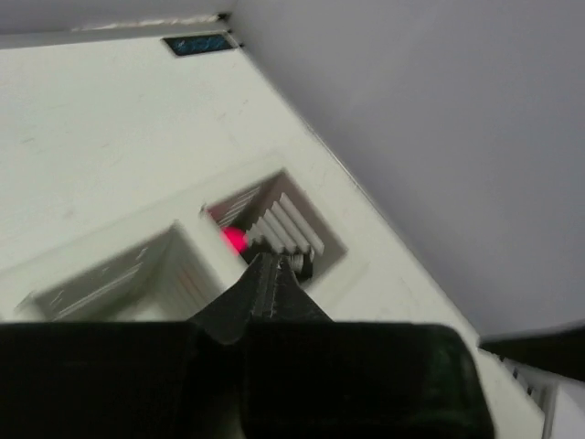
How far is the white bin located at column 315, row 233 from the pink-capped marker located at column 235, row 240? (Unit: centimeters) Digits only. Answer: 6.9
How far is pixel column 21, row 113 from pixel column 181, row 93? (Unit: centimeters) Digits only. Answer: 16.2
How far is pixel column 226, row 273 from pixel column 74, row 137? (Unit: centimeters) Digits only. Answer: 23.3
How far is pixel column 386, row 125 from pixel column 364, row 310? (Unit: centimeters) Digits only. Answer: 25.4
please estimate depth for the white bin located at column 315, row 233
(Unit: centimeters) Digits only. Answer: 25.5
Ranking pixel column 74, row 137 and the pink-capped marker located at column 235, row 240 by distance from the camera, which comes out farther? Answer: pixel column 74, row 137
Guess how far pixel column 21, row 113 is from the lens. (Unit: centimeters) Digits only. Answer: 30.6
